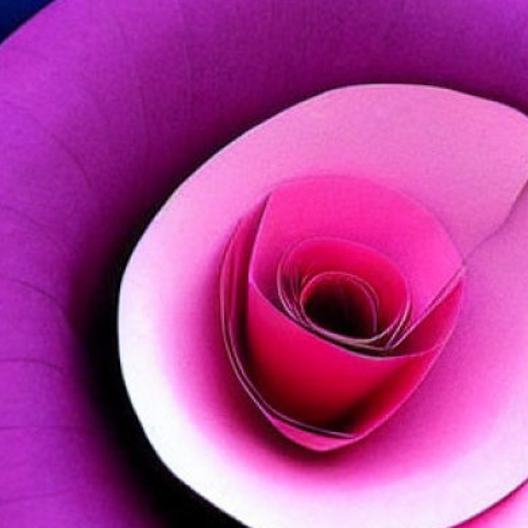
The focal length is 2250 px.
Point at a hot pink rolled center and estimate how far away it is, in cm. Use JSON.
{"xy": [336, 305], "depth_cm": 27.7}
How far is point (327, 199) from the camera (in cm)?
27.4
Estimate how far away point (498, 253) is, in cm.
27.7
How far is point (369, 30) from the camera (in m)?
0.267
